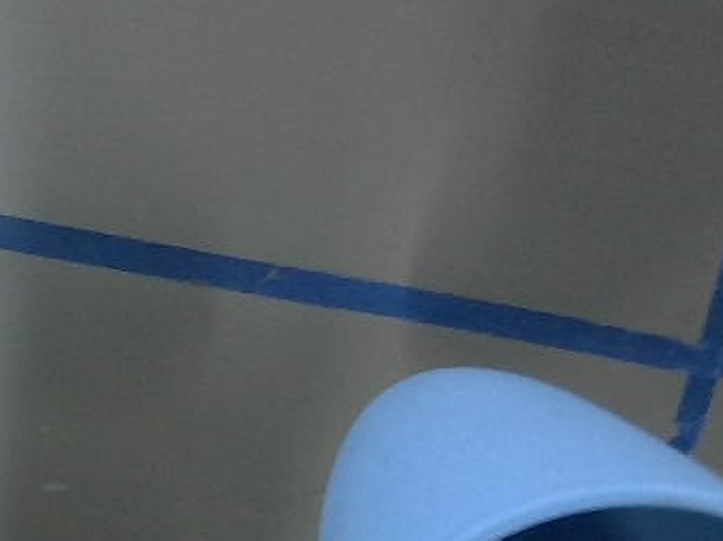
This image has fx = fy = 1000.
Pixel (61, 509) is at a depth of 28.7 centimetres.
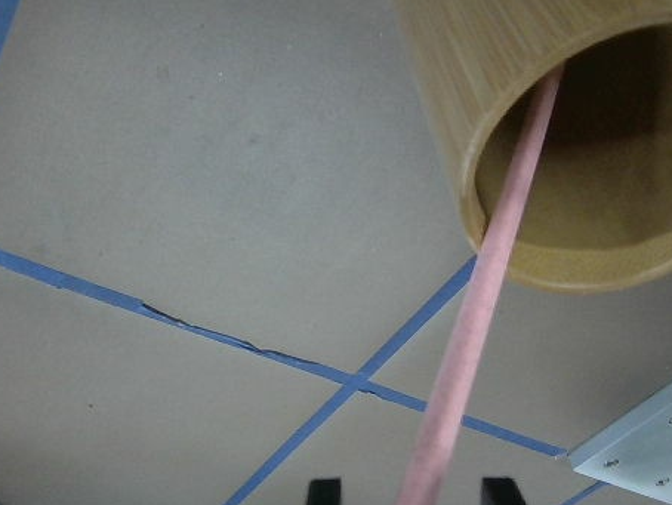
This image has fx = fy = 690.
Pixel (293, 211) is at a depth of 32.6 centimetres.
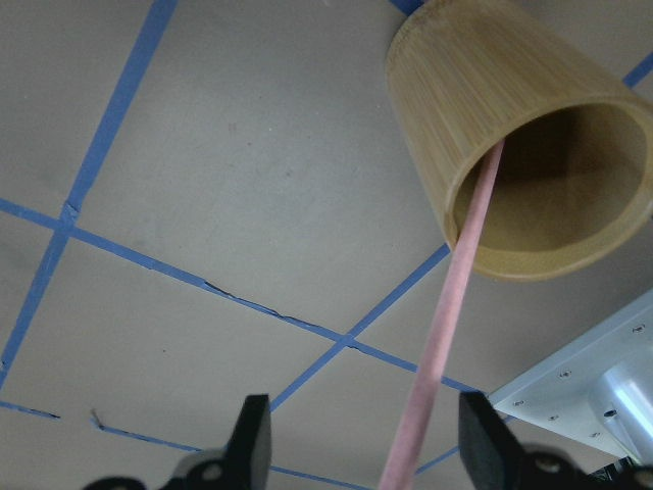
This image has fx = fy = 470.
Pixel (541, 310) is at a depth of 41.5 centimetres.
